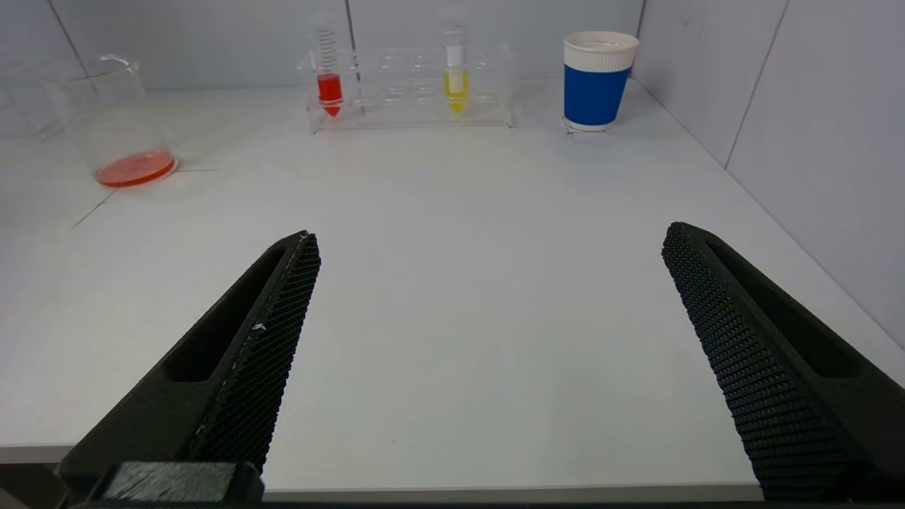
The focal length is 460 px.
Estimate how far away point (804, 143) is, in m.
0.342
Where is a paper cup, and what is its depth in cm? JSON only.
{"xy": [598, 50], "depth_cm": 45.6}
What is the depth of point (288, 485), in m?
0.217
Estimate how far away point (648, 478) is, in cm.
21.4
